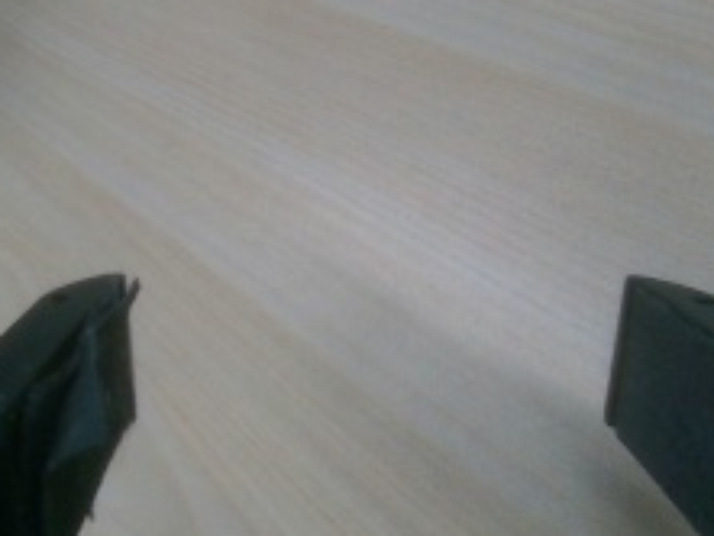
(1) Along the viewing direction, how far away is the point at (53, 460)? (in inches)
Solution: about 2.8 in
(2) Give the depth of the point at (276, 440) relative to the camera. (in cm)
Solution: about 14.6 cm
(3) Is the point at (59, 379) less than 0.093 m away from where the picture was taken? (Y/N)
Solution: Y
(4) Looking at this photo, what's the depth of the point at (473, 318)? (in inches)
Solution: about 5.7 in
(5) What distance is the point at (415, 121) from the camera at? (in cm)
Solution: about 17.4 cm
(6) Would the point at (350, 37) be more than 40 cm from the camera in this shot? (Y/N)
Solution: N
